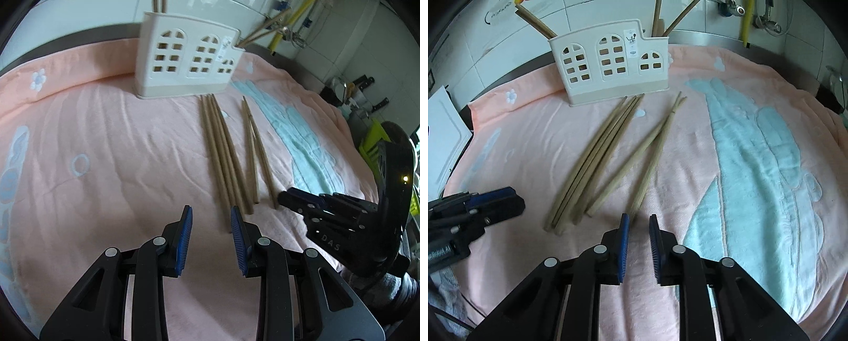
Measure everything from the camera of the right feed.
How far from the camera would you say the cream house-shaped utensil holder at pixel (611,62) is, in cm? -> 20.8 cm.
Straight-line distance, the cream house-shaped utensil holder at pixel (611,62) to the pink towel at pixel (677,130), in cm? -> 15.6 cm.
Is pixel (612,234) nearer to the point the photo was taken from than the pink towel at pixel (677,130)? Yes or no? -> Yes.
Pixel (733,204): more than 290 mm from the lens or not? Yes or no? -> No.
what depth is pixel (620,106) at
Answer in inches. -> 9.6 in.
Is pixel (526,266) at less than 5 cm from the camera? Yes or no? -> No.
